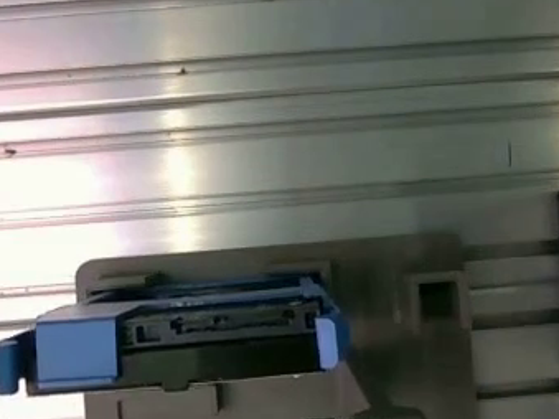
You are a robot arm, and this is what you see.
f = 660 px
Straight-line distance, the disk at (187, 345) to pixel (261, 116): 18.9 centimetres.
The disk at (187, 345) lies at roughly 22.1 centimetres from the camera.
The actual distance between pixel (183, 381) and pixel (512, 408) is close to 23.2 centimetres.
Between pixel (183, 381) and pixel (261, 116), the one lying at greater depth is pixel (261, 116).
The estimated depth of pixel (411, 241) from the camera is 37.1 centimetres.
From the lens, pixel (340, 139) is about 37.9 centimetres away.
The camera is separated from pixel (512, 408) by 37.2 centimetres.
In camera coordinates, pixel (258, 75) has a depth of 38.1 centimetres.
